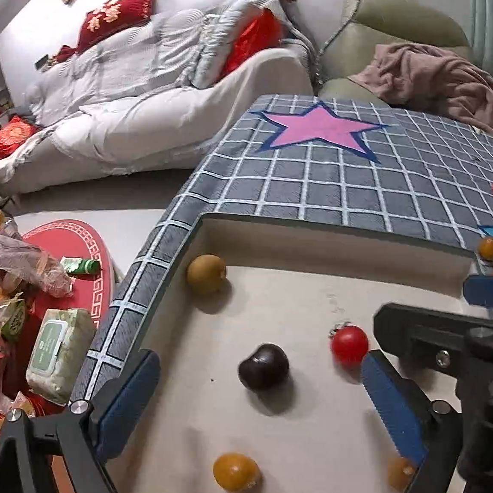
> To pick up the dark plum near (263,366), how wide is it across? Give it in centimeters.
2.7 centimeters
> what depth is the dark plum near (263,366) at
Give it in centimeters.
12.7 centimeters
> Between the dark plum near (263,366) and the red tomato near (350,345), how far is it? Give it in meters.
0.049 meters
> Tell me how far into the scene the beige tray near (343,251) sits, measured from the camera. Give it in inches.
7.0 inches
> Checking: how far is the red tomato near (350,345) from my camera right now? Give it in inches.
5.3 inches
